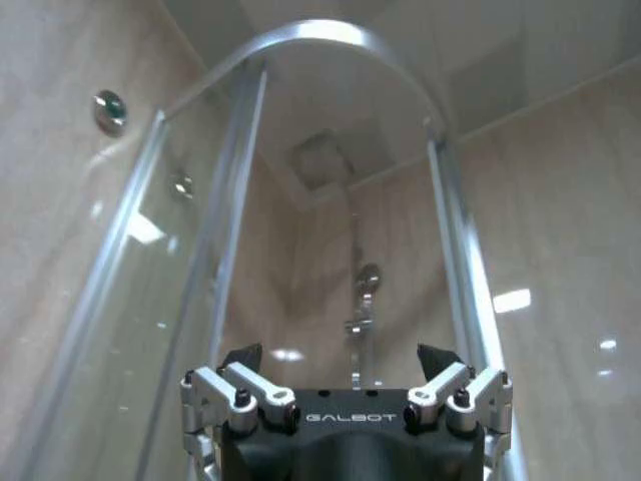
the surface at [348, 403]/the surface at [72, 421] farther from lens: surface at [72, 421]
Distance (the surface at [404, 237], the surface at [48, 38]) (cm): 125.7
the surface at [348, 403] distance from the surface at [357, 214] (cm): 141.7
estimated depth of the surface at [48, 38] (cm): 87.6
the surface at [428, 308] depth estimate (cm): 120.6
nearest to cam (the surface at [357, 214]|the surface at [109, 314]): surface at [109, 314]
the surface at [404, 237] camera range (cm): 136.7
